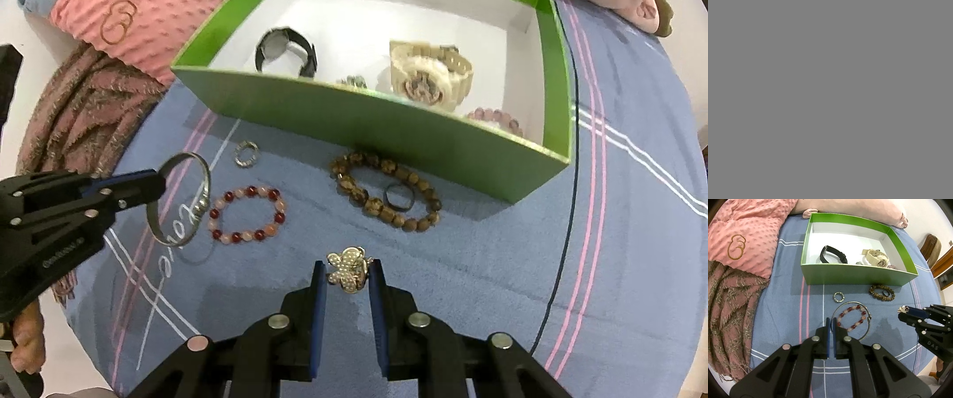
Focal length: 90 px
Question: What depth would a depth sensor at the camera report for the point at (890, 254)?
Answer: 25.0cm from the camera.

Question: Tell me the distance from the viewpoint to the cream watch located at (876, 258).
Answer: Close to 19.8cm.

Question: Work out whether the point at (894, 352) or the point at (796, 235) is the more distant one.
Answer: The point at (796, 235) is further.

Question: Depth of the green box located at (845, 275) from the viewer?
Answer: That's 16.6cm.

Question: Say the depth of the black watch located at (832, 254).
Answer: Roughly 22.7cm from the viewpoint.

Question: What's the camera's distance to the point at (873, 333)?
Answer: About 17.7cm from the camera.

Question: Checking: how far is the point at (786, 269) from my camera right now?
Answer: About 20.4cm from the camera.

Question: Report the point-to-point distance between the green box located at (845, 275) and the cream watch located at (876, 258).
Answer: ~10.8cm

